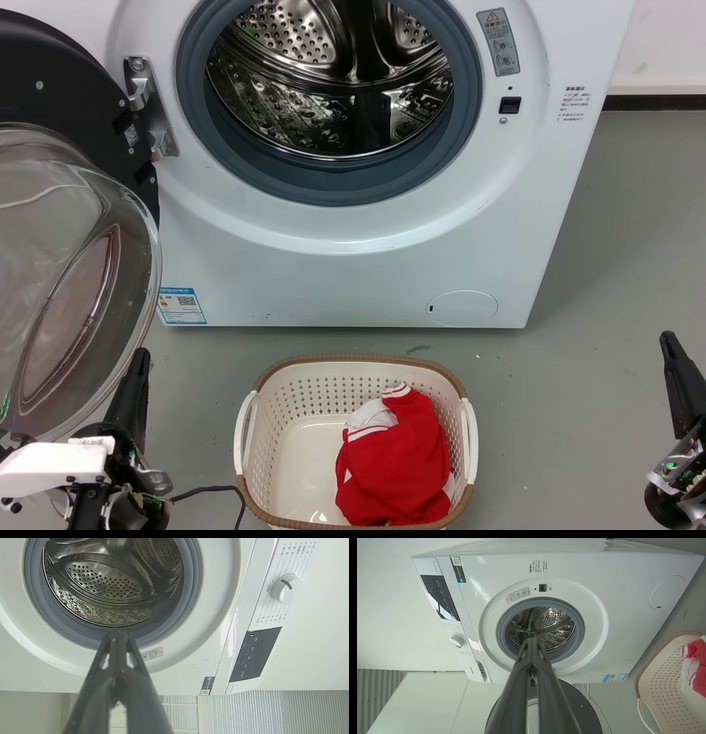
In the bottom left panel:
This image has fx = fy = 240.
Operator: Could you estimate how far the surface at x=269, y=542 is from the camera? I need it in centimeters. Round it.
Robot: approximately 44 centimeters
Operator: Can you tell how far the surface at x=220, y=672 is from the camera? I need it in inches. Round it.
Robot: approximately 24 inches
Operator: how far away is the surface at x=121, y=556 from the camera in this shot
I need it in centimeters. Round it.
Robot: approximately 78 centimeters
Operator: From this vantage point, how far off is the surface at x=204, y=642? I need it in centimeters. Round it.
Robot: approximately 54 centimeters
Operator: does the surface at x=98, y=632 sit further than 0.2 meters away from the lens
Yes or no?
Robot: yes
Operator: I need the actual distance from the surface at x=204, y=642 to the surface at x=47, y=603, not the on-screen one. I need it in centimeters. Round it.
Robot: approximately 35 centimeters
